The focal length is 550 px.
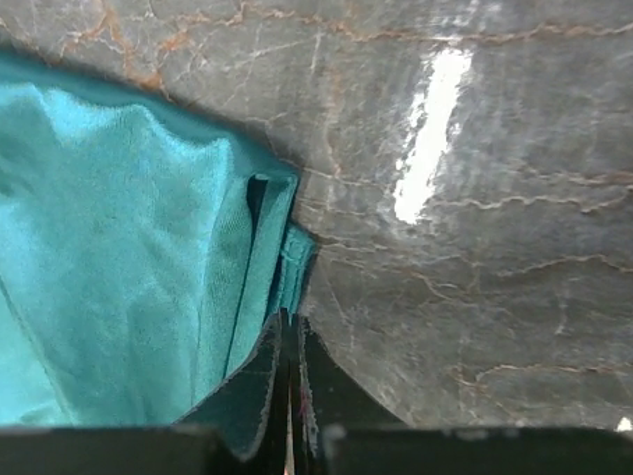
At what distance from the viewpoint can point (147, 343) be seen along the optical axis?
0.20 meters

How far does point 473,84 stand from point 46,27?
5.96 inches

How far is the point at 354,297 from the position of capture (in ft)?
0.49

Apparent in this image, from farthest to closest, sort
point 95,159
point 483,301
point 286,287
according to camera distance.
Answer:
1. point 95,159
2. point 286,287
3. point 483,301

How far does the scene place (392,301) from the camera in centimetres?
14.5

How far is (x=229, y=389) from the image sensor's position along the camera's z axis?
3.68 inches

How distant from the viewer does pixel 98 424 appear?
226 mm

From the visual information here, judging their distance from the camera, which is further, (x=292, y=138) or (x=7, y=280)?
(x=7, y=280)

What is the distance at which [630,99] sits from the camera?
0.347 ft

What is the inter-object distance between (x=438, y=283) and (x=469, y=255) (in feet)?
0.04

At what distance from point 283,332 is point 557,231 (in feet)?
0.21

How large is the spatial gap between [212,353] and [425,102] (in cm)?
9.9

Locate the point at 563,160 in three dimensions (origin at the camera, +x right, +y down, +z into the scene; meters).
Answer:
(0.051, -0.016, 0.115)

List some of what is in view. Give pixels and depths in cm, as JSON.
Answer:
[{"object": "table", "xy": [524, 195], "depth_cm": 12.0}, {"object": "napkin", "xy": [66, 224], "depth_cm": 20.5}]

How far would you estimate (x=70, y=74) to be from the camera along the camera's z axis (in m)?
0.18

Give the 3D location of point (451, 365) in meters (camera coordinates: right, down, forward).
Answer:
(0.035, 0.033, 0.140)

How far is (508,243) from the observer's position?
0.12 meters
